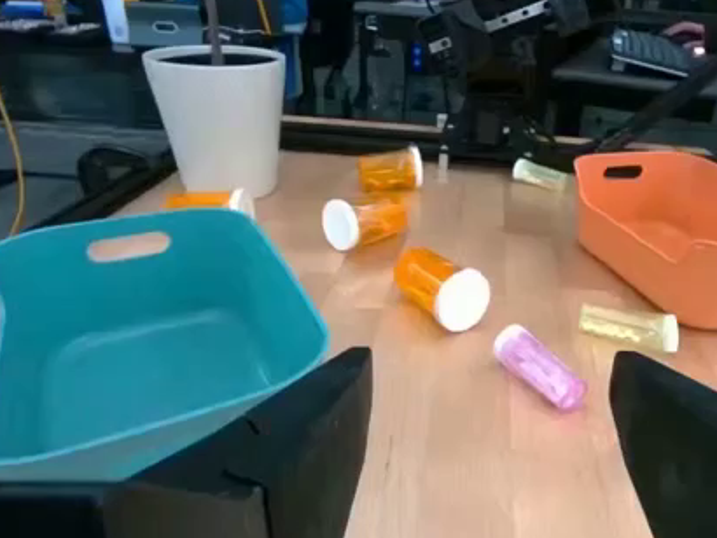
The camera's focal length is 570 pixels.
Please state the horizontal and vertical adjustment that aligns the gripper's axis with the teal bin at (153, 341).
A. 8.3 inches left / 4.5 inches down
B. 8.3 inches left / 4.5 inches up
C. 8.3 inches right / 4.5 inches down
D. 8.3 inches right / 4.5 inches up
A.
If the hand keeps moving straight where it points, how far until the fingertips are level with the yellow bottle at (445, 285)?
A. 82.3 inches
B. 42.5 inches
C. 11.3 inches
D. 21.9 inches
C.
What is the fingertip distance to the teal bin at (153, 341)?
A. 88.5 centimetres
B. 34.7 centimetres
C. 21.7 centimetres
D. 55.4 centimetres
B.
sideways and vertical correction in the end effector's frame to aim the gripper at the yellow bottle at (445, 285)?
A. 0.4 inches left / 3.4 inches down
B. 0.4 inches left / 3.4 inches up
A.
